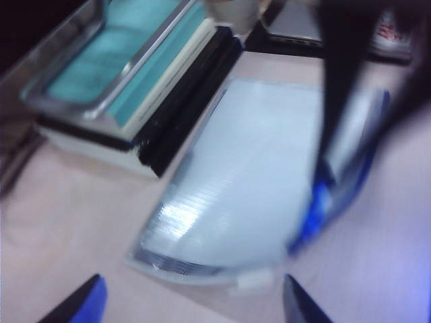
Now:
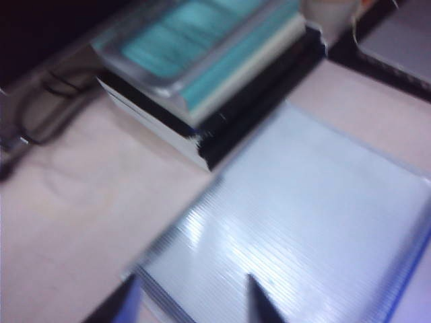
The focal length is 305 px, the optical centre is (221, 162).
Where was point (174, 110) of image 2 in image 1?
[108, 131]
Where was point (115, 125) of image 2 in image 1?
[62, 164]
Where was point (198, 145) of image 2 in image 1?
[139, 156]
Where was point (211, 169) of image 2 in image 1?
[160, 175]
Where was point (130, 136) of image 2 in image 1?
[78, 170]
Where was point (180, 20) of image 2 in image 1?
[97, 51]
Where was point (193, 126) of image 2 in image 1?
[129, 140]
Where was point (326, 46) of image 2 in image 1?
[241, 39]
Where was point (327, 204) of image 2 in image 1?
[273, 173]
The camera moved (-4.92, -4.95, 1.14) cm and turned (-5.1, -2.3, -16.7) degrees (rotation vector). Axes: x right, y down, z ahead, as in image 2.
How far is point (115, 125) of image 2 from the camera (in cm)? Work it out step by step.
Match in image 1: (62, 164)
Lens distortion: small
Without the rotation = (62, 164) rotated by (5.1, 2.3, 16.7) degrees = (86, 94)
Disparity in y = 94 - 125 = -31 px
Pixels from centre = 94 - 162 = -68 px
Depth = (focal length * move down - pixels from centre * move ahead) / disparity = (305 * (-4.95) - (-68) * 1.14) / (-31) = (-1509.75 - (-77.52)) / (-31) = -1432.23 / (-31) = 46.2 cm
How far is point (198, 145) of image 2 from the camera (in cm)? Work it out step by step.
Match in image 1: (139, 156)
Lens distortion: small
Without the rotation = (139, 156) rotated by (5.1, 2.3, 16.7) degrees = (160, 108)
Disparity in x = 160 - 198 = -38 px
Pixels from centre = 160 - 221 = -61 px
Depth = (focal length * move right - pixels from centre * move ahead) / disparity = (305 * (-4.92) - (-61) * 1.14) / (-38) = (-1500.6 - (-69.54)) / (-38) = -1431.06 / (-38) = 37.7 cm
